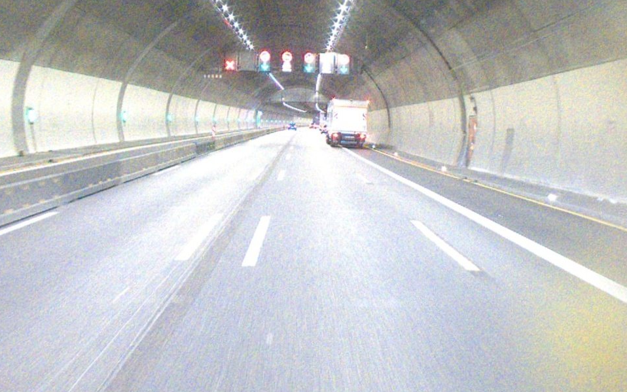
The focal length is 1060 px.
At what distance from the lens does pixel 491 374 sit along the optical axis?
662 cm

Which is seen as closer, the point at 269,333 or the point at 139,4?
the point at 269,333

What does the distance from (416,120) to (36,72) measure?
33.3 meters

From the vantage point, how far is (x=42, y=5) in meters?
33.3

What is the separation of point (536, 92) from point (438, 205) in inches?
466

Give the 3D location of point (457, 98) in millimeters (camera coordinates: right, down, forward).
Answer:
(6547, -4237, 48007)

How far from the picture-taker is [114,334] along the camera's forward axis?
7.71 meters

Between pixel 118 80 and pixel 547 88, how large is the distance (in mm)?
28460

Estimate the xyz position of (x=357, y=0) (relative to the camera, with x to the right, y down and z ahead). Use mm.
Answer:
(2176, -9120, 51292)

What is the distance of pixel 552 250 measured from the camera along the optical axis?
13.7m

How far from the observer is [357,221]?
17.2m

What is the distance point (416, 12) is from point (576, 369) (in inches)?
1482

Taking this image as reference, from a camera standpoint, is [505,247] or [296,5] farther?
[296,5]

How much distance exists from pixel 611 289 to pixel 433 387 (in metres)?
4.67

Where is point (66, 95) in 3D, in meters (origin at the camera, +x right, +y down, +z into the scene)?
(-10.06, -3.90, 42.99)

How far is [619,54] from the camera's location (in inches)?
906

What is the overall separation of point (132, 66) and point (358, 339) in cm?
4909

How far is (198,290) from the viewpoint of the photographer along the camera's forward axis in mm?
9695

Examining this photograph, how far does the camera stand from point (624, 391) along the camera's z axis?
6.27 meters

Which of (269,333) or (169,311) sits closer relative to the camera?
(269,333)

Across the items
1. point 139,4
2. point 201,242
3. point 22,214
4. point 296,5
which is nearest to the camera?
point 201,242

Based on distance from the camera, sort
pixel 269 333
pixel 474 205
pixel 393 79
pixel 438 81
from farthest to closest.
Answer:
pixel 393 79
pixel 438 81
pixel 474 205
pixel 269 333

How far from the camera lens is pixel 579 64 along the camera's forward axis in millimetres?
26306
